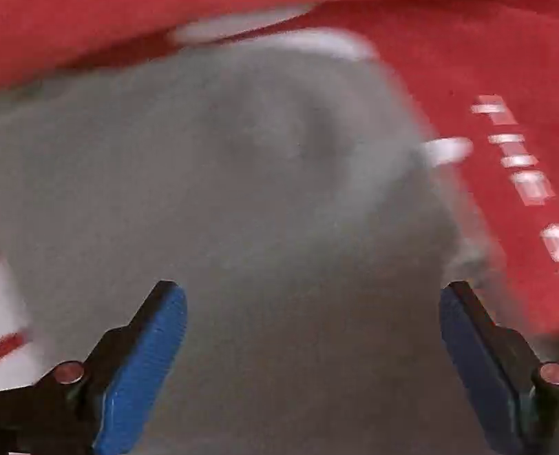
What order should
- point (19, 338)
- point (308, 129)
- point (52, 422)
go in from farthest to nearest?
point (308, 129)
point (19, 338)
point (52, 422)

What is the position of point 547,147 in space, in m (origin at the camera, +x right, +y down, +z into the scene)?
(0.230, -0.062, 0.309)

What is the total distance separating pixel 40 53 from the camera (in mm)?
193

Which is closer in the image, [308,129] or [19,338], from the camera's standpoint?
[19,338]

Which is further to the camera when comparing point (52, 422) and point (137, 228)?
point (137, 228)

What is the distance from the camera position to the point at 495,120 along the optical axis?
309 millimetres

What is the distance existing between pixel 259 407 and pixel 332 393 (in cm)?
4.3

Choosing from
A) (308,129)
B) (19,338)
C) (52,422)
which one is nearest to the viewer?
(52,422)

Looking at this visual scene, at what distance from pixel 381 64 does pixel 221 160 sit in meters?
0.146

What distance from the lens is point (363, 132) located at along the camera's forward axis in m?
0.272

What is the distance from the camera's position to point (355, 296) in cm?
24.7

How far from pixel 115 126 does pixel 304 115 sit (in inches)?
4.79

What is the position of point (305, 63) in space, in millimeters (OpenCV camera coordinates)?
(17, -114, 281)

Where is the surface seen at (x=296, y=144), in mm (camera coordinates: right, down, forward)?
(10, -52, 263)

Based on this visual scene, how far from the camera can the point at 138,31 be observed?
216 mm

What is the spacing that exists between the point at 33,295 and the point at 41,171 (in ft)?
0.250

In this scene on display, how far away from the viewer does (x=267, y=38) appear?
285 mm

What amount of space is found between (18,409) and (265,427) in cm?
17.3

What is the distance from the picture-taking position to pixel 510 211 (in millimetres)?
291

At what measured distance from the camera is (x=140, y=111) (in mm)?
251

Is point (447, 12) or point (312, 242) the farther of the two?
point (447, 12)

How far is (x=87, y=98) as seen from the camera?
24.7cm

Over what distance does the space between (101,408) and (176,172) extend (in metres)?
0.187
